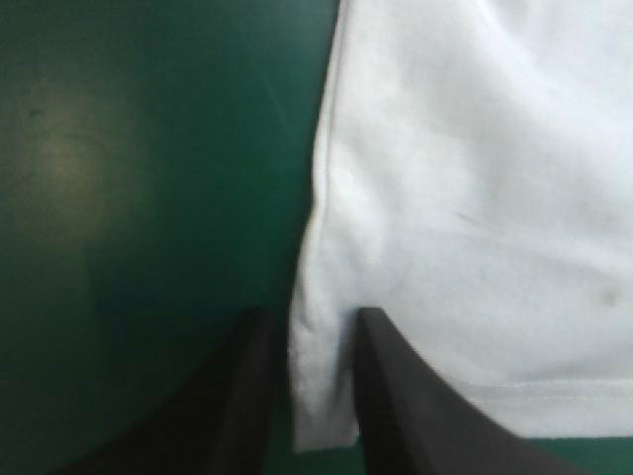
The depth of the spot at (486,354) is 5 in.
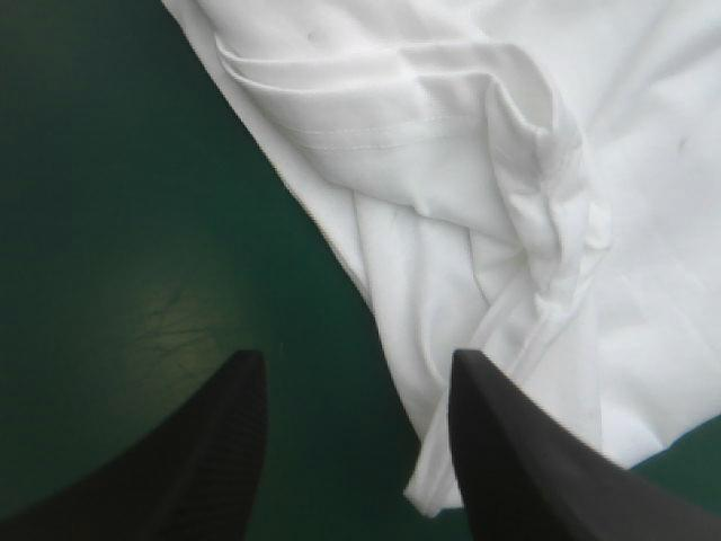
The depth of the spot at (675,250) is 8 in.
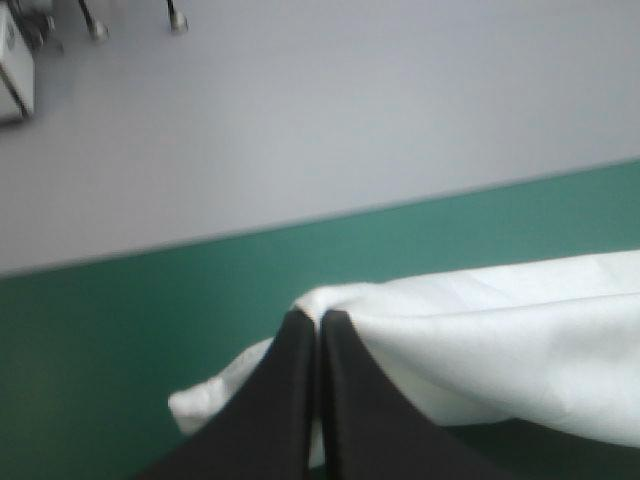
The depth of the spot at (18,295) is 16 in.
